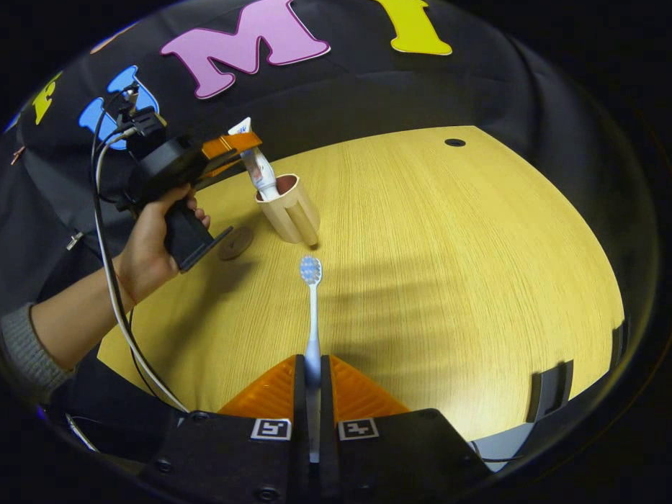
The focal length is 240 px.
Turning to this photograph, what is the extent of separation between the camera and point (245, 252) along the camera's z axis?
40.3 cm

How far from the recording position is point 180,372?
255 millimetres

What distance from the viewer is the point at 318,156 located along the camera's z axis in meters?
0.583

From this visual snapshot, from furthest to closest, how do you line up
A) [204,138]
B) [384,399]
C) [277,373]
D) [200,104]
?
[204,138] → [200,104] → [277,373] → [384,399]

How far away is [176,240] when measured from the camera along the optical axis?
19.3 cm

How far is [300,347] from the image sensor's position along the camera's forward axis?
245 mm

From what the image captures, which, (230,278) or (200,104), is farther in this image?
(200,104)

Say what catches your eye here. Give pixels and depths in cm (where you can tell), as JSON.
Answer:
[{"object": "tube", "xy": [260, 169], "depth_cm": 28.7}, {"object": "counter", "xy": [460, 267], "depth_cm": 25.0}, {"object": "handle", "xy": [289, 212], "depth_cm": 28.7}, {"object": "cable", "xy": [118, 309]}, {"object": "round brown coaster", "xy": [235, 245], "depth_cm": 42.9}, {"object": "grey sleeve cuff", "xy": [21, 345]}]

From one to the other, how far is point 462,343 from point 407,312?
0.073 metres

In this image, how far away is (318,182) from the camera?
489 mm

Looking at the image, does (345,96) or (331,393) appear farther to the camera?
(345,96)

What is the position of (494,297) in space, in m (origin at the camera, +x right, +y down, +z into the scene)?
(0.179, 0.054, 0.209)

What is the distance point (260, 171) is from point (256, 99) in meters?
0.364

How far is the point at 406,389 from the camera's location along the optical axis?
178 millimetres

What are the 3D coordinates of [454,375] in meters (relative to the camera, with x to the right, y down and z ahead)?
(0.120, 0.132, 0.171)

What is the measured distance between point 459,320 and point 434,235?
135 millimetres

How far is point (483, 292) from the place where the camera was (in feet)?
0.716

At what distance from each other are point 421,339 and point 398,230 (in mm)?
174
